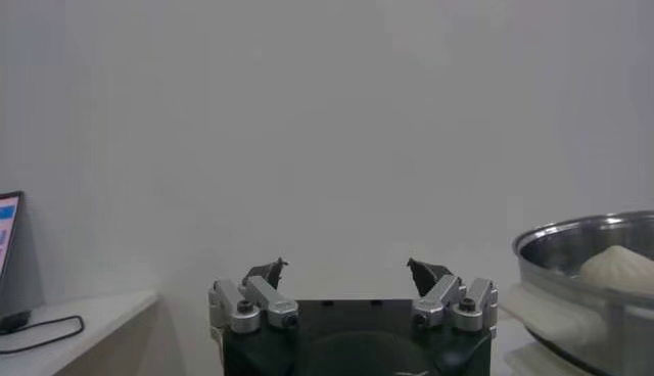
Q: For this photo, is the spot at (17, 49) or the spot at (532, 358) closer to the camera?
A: the spot at (532, 358)
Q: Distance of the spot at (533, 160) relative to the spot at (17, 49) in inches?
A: ~38.7 inches
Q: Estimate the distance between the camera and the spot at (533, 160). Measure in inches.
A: ~23.8 inches
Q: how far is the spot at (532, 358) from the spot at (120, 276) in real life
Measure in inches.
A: ~28.0 inches
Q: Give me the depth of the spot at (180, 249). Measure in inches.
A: ~25.9 inches
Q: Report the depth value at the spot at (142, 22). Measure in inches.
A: ~23.9 inches
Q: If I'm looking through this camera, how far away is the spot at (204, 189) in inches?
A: ~25.2 inches
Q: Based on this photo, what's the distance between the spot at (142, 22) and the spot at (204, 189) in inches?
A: ~12.7 inches
